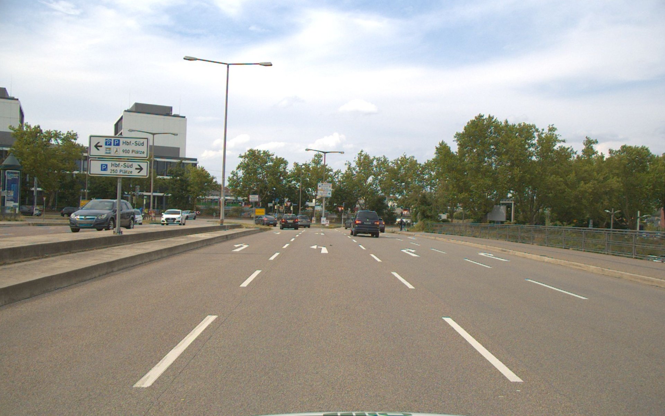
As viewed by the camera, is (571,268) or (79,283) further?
(571,268)

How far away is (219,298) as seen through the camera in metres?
9.34

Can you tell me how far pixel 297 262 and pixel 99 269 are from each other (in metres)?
5.71

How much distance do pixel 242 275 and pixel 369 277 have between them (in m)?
2.84

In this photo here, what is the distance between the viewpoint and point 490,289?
37.5ft

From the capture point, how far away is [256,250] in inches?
791

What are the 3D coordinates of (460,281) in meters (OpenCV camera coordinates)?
(2.86, 1.57, 12.47)

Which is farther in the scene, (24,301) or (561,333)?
(24,301)

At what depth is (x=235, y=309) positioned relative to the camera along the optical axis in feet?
27.5

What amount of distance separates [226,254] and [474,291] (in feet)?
30.3

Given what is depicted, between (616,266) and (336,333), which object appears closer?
(336,333)

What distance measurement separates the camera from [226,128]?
119 feet

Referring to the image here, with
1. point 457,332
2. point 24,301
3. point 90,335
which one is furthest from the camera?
point 24,301

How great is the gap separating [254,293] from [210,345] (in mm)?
3818

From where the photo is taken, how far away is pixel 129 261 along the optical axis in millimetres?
13684

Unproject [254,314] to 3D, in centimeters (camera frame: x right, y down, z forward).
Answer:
(-112, 145, 803)

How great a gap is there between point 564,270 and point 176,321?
13006mm

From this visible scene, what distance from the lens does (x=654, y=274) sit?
14.9 metres

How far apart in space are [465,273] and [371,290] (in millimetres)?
4929

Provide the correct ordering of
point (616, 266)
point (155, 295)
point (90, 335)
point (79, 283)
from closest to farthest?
point (90, 335)
point (155, 295)
point (79, 283)
point (616, 266)

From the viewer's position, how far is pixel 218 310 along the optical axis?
823 centimetres

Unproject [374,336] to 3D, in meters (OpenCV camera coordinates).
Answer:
(0.51, 1.48, 6.75)

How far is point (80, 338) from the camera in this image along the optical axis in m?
6.52
